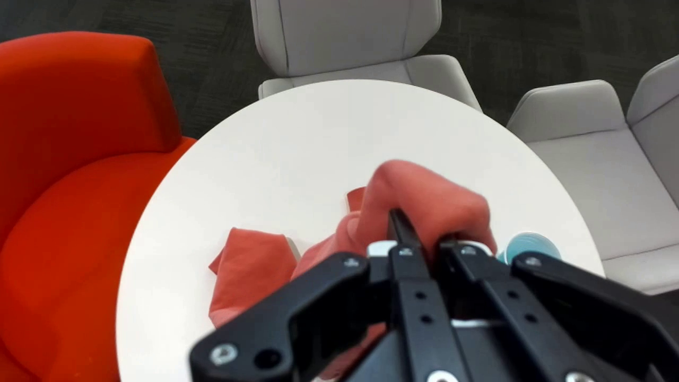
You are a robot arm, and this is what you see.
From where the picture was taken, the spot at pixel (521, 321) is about 9 cm away.
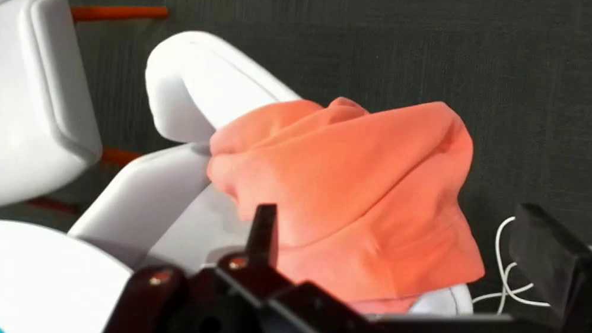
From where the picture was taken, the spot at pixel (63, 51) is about 97 cm away.
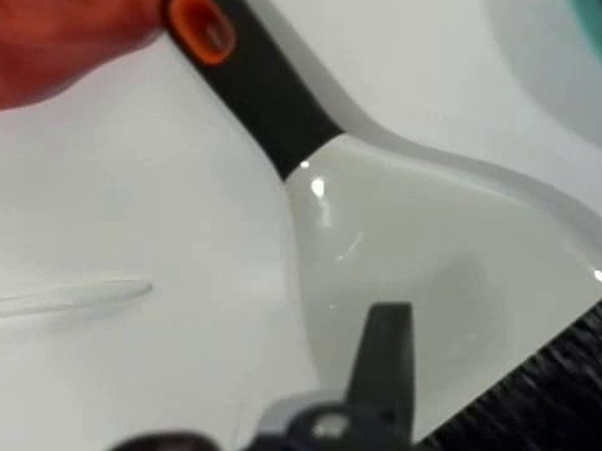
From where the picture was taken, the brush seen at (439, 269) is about 39 cm away.
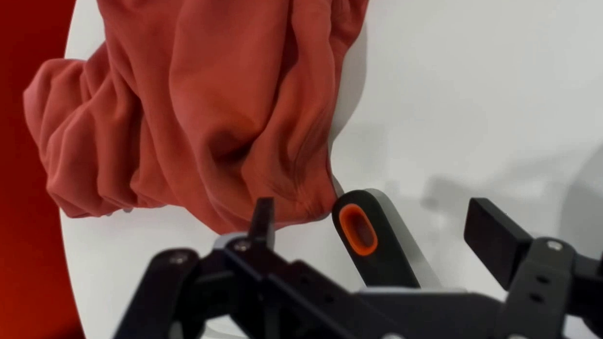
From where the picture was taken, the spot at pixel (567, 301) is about 8 cm away.
